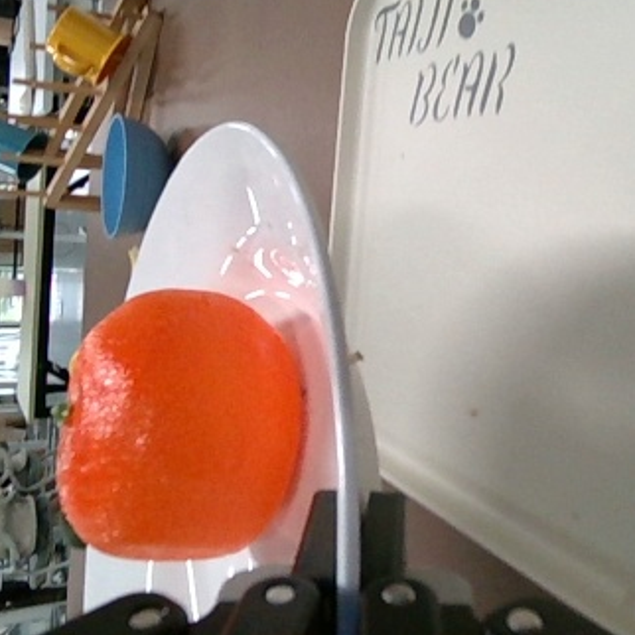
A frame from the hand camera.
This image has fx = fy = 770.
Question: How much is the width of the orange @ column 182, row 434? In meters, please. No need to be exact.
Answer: 0.06 m

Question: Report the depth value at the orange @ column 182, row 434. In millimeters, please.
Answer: 179 mm

